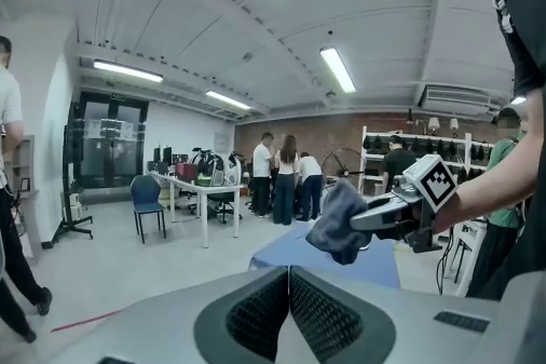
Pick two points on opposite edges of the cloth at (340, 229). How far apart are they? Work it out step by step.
True size ≈ 10.9 cm
Opposite edges: (325, 251), (362, 198)
Size in the image = √((362 - 325)² + (251 - 198)²) = 65 px
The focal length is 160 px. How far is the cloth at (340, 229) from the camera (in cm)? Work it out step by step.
Depth = focal length · true size / size in the image = 160 · 10.9 / 65 = 26.8 cm
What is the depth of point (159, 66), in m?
2.159
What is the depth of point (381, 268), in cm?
68.0
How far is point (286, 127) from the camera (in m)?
4.769
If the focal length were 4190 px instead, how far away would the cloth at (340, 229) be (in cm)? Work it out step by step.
Depth = focal length · true size / size in the image = 4190 · 10.9 / 65 = 702.6 cm
